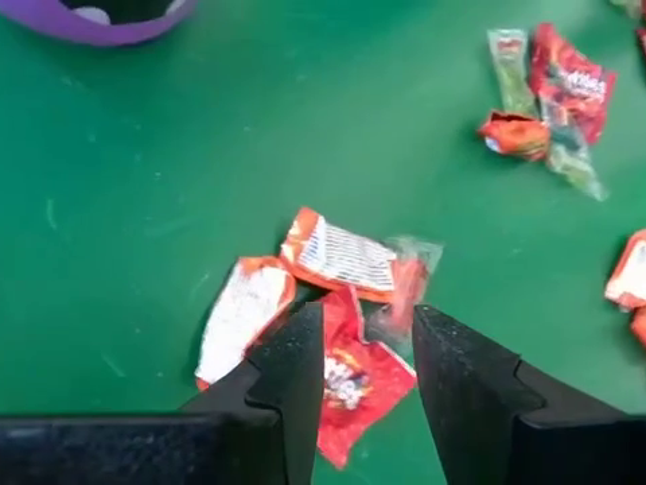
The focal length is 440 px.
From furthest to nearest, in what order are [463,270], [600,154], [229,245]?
[600,154] → [463,270] → [229,245]

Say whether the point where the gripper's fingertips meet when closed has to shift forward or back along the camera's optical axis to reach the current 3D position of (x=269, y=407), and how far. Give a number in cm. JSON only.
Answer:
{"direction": "back", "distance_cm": 5.0}

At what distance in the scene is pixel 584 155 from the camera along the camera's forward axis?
1.244 ft

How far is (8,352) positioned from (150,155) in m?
0.107

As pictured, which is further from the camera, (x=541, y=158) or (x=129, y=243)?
(x=541, y=158)

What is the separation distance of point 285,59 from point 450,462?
0.796ft

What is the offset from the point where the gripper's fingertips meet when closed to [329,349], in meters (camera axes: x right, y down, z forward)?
(-0.009, 0.035, 0.117)

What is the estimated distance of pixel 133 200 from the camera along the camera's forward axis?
21.3cm

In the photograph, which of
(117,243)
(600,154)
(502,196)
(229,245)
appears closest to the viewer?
(117,243)

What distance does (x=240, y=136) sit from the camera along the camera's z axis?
0.798 ft

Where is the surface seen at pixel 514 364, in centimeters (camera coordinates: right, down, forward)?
(3.2, 2.1, 7.2)

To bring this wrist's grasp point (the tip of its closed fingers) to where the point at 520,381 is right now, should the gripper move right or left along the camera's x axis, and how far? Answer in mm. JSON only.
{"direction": "right", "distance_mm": 18}

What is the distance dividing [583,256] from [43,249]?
0.387 m

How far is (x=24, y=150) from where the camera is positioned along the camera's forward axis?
0.642ft

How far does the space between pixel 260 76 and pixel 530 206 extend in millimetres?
232

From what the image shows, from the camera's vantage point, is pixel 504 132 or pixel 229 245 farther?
pixel 504 132

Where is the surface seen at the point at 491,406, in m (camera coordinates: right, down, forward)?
(0.025, 0.025, 0.064)

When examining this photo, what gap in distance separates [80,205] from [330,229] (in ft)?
0.401

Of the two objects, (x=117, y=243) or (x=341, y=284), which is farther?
(x=341, y=284)

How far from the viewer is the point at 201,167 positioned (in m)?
0.231

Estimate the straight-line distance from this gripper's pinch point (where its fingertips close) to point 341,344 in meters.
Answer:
0.127

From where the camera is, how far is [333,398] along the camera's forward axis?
232 millimetres

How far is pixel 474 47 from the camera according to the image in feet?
1.130

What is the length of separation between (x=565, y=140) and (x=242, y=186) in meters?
0.284

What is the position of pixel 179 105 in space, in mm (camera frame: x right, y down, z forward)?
(-75, -72, 231)

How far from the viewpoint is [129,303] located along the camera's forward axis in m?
0.205

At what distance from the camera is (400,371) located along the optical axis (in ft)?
0.803
